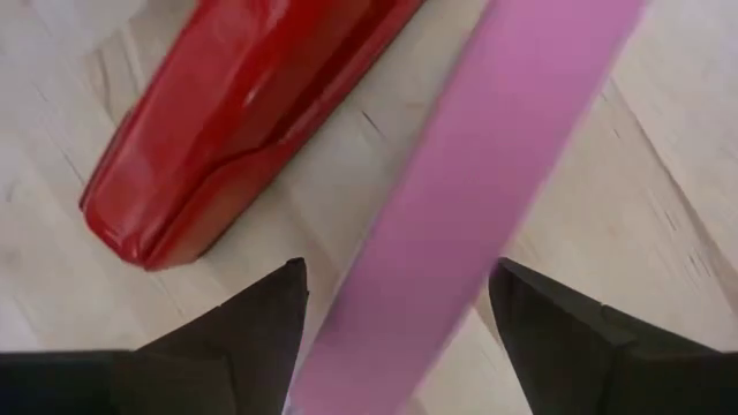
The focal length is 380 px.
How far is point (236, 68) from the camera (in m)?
0.106
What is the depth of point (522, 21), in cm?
8.5
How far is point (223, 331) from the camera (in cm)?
6.3
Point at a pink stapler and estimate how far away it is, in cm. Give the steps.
Position in the image: (484, 183)
Edges: (407, 171), (515, 230)
Size in pixels = sqrt((515 - 407)**2 + (230 - 171)**2) = 123 px
Physical size ~ 3.1 cm
Distance = focal length * physical size / size in pixels = 380 * 3.1 / 123 = 9.6 cm
